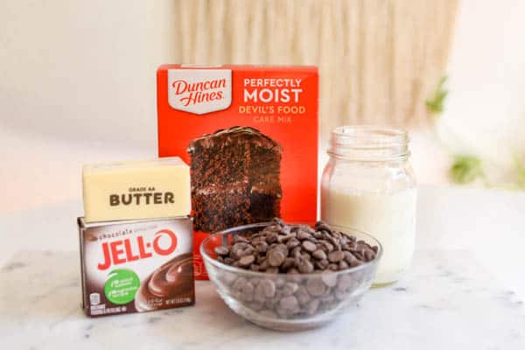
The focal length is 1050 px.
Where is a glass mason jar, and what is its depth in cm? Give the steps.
Position in the image: (372, 192)
Endpoints: (353, 126), (398, 278)
Apparent size = √((398 − 353)² + (278 − 126)²) = 159 px
Physical size ≈ 13.7 cm
Depth = focal length × physical size ÷ apparent size = 1050 × 13.7 ÷ 159 = 90.5 cm
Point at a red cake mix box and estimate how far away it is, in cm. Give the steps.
Position in the image: (242, 142)
Endpoints: (213, 66), (270, 219)
Apparent size = √((270 − 213)² + (219 − 66)²) = 163 px
Physical size ≈ 14.0 cm
Depth = focal length × physical size ÷ apparent size = 1050 × 14.0 ÷ 163 = 90.2 cm
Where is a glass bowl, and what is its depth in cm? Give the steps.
Position in the image: (286, 289)
Endpoints: (209, 276), (361, 294)
Apparent size = √((361 − 209)² + (294 − 276)²) = 153 px
Physical size ≈ 11.7 cm
Depth = focal length × physical size ÷ apparent size = 1050 × 11.7 ÷ 153 = 80.3 cm
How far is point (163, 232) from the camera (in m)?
0.844
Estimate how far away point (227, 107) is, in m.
0.905
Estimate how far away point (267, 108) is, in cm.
90.5
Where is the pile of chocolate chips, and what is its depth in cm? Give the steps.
Position in the image: (296, 269)
Endpoints: (217, 276), (373, 269)
Apparent size = √((373 − 217)² + (276 − 269)²) = 156 px
Physical size ≈ 11.9 cm
Depth = focal length × physical size ÷ apparent size = 1050 × 11.9 ÷ 156 = 80.1 cm
